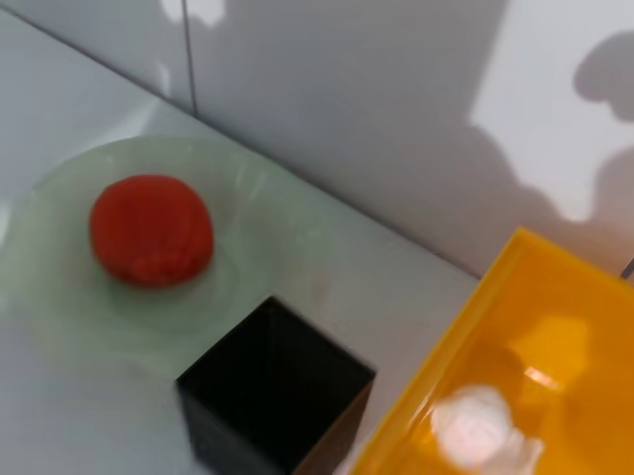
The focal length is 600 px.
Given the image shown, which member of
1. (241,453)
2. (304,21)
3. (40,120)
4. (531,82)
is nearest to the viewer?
(241,453)

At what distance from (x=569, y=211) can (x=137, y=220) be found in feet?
0.957

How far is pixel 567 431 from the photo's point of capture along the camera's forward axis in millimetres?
405

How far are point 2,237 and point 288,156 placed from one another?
240mm

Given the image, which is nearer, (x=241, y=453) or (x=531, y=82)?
(x=241, y=453)

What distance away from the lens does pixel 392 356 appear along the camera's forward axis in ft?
1.409

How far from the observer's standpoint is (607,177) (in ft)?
1.213

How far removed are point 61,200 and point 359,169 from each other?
0.231 metres

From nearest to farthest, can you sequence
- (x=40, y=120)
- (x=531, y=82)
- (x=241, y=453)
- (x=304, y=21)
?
(x=241, y=453), (x=531, y=82), (x=304, y=21), (x=40, y=120)

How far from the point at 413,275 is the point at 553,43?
8.10 inches

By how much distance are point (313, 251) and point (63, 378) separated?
0.646 ft

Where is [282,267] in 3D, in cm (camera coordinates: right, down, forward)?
(-3.2, 2.2, 46.4)

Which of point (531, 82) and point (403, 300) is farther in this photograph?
point (403, 300)

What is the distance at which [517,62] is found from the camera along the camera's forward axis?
0.358 m

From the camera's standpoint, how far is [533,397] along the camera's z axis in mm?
419

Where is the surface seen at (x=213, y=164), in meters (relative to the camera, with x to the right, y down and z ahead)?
(-0.087, -0.059, 0.473)

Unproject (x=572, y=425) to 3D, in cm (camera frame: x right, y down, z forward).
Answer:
(16.7, 12.6, 40.8)

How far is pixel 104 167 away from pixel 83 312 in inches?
4.42

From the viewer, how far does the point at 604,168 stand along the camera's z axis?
1.204 feet

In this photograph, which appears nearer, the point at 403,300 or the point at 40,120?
the point at 403,300

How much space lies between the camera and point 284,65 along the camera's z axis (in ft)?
1.557

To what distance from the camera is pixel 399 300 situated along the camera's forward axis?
46.2cm

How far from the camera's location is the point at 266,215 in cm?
47.1
